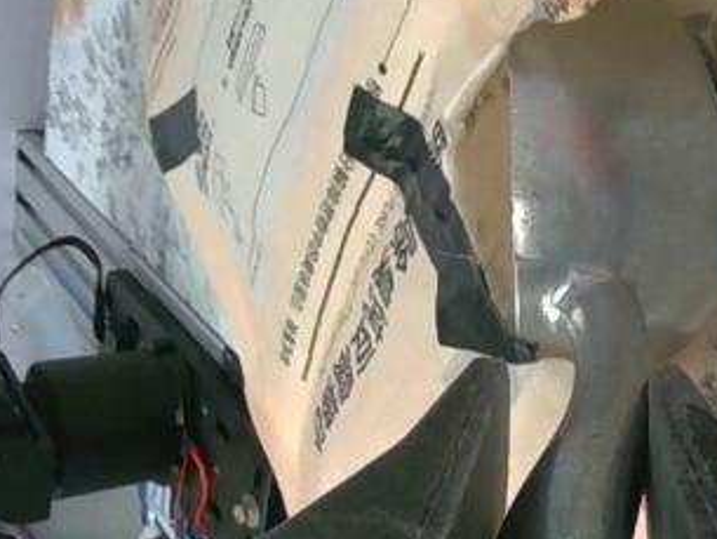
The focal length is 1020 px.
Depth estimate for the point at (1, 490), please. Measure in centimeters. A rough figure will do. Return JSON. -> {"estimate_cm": 45}
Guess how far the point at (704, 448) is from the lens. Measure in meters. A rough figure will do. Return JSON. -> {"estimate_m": 0.10}
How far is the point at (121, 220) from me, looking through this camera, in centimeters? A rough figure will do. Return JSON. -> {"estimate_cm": 59}
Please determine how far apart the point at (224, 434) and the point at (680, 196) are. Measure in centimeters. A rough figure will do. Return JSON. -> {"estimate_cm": 35}
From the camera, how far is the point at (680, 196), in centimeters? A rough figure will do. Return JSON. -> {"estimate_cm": 15}
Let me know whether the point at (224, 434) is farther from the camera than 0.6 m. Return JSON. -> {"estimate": false}
